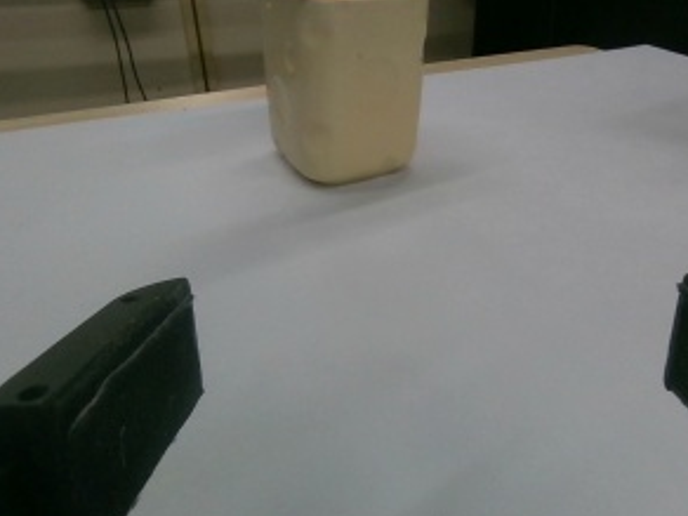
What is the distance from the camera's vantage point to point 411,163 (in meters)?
0.354

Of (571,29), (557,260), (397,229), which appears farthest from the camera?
(571,29)

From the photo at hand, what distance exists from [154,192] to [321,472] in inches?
8.59

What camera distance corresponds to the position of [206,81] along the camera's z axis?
1480 mm

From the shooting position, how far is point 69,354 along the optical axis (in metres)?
0.070

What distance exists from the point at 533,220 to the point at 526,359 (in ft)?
0.379

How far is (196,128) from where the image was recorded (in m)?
0.402

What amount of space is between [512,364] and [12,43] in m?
1.381

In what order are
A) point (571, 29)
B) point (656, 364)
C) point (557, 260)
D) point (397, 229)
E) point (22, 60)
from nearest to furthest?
point (656, 364) → point (557, 260) → point (397, 229) → point (22, 60) → point (571, 29)

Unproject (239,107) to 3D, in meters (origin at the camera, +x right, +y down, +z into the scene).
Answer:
(-0.088, -0.128, 0.442)

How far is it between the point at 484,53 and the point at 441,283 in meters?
1.406

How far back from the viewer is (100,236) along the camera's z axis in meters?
0.281

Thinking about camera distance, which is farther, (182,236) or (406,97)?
(406,97)

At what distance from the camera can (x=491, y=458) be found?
0.170 m

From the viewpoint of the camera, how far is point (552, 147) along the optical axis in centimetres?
38.1

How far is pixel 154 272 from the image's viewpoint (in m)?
0.256

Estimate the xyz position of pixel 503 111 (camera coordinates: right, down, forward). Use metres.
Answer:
(0.141, -0.129, 0.443)

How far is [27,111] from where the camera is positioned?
128.0cm

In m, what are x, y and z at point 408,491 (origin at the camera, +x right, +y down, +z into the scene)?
(0.021, 0.074, 0.161)

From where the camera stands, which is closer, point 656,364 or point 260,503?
point 260,503

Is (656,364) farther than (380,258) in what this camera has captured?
No

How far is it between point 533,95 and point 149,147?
13.62 inches

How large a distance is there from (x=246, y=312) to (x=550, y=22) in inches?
60.61
